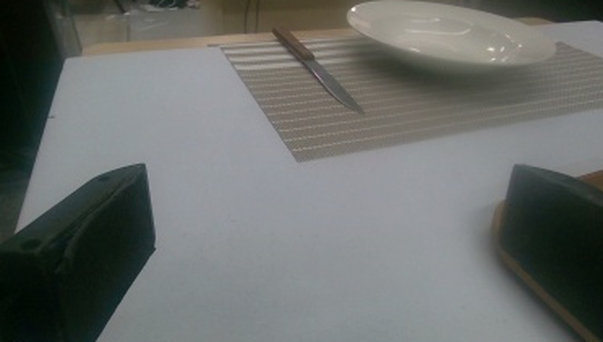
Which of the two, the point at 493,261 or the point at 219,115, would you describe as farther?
the point at 219,115

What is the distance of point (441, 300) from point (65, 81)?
331 millimetres

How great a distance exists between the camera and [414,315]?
15.0 centimetres

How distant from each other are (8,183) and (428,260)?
1418mm

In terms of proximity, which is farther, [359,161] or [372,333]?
[359,161]

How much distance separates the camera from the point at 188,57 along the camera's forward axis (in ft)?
1.178

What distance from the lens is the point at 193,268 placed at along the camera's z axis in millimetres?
159

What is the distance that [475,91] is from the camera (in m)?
0.344

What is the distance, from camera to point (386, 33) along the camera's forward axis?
0.417m

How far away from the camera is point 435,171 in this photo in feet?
0.770

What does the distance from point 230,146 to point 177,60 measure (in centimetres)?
16.9

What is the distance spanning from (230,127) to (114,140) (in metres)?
0.080

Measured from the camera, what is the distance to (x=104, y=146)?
8.89 inches

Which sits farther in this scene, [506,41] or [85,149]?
[506,41]

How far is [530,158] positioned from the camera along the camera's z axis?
0.259 m

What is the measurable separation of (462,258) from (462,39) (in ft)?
1.139

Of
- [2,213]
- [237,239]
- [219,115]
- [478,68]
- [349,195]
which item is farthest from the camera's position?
[2,213]

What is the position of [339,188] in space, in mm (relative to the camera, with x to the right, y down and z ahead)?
(22, 11, 211)

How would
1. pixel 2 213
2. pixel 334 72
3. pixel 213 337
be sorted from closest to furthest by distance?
1. pixel 213 337
2. pixel 334 72
3. pixel 2 213

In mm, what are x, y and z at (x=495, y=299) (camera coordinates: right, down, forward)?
(86, 57, 159)

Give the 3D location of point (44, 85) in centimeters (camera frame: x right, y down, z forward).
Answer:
(-85.1, -28.4, 111.5)

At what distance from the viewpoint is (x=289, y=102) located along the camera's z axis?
0.294 meters

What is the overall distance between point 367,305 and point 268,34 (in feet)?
1.274
